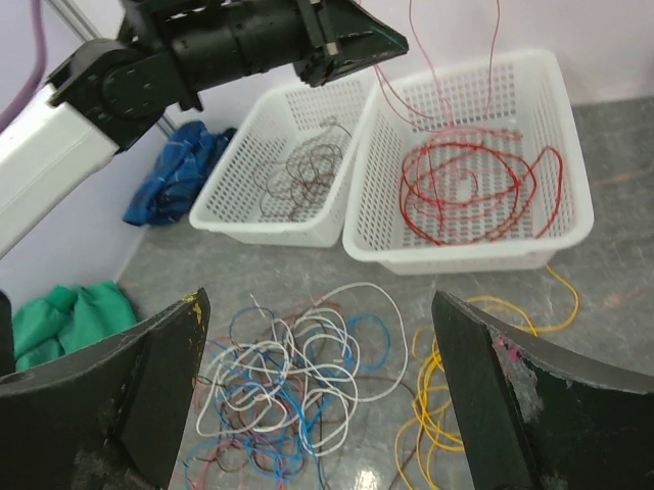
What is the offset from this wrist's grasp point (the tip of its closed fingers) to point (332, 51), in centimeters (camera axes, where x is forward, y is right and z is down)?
(17.5, 0.8, -17.9)

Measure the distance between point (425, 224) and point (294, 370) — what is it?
0.276m

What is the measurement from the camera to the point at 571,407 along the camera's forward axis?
67 mm

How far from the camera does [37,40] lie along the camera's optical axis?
734 millimetres

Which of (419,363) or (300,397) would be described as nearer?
(419,363)

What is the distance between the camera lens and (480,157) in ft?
1.998

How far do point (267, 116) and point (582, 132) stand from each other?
0.543 meters

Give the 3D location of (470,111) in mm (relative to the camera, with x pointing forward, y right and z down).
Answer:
(638, 234, -215)

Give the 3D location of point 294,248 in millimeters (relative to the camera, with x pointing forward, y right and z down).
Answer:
(664, -50, 5)

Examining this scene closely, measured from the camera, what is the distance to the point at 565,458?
0.069 metres

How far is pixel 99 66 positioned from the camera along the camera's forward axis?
0.272 meters

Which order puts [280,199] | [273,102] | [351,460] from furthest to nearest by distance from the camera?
[273,102]
[280,199]
[351,460]

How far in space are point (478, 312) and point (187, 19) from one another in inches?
12.21

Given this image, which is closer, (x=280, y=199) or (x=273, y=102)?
(x=280, y=199)

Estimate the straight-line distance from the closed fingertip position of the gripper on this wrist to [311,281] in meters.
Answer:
0.464

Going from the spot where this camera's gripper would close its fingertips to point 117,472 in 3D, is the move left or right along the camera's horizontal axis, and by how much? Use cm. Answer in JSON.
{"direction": "left", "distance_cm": 4.2}

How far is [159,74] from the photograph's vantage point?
0.290 m

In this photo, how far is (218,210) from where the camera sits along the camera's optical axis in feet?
2.247

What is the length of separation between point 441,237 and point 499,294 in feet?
0.367

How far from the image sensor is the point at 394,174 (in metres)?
0.633

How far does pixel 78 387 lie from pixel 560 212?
492 millimetres

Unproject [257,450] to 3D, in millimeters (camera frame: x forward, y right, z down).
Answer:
(490, -84, 253)

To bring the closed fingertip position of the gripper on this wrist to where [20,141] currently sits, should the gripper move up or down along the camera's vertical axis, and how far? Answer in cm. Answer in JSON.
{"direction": "up", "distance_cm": 9.2}

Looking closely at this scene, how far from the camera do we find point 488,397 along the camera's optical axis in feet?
0.329

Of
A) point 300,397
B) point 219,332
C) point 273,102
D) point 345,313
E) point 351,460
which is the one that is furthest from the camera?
point 273,102

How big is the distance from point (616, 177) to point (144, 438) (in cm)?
60.7

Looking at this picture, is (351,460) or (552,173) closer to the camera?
(351,460)
